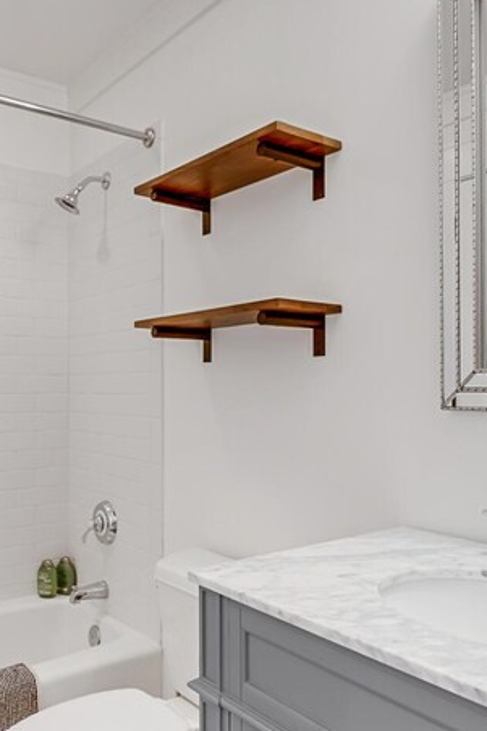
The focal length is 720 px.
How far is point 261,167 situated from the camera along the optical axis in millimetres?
1802

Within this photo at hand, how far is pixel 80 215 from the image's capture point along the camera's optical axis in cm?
285

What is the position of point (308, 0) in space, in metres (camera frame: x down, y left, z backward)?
(-0.88, -0.15, -1.80)

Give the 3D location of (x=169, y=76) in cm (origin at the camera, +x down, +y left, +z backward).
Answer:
(-91, 24, -231)

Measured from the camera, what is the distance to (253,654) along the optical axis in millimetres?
1039

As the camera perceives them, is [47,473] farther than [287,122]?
Yes

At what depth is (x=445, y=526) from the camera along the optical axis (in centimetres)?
142

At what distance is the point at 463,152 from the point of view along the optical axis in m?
1.41

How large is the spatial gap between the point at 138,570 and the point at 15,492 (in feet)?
2.16

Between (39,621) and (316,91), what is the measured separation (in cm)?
207

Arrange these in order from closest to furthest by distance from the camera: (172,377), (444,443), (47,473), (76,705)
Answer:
(444,443), (76,705), (172,377), (47,473)

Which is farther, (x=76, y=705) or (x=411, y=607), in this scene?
(x=76, y=705)

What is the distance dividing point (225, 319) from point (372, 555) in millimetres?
704

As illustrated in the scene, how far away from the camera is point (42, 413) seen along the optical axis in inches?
111

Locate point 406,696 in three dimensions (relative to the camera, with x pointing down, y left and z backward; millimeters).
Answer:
(376, -183, -813)

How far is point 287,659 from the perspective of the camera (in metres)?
0.98

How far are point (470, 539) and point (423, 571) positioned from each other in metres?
0.27

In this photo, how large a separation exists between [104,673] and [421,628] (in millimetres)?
1521

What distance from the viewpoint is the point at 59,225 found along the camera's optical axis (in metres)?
2.90

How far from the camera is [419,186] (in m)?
1.51

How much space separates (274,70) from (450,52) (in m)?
0.58

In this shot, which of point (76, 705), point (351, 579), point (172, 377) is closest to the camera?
point (351, 579)

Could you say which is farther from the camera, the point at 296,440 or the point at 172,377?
the point at 172,377
